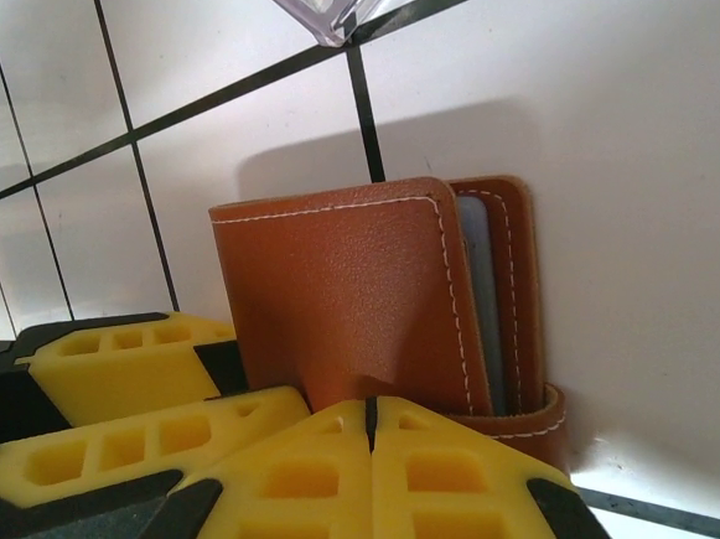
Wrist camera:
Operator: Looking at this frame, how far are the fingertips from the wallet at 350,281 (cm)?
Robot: I estimate 2.8 cm.
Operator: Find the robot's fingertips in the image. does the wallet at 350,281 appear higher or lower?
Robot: In the image, the wallet at 350,281 appears higher than the robot's fingertips.
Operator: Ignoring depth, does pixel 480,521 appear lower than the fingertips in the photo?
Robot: Yes.
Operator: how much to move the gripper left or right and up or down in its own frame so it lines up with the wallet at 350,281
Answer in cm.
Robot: Move 0.4 cm left and 2.3 cm up.
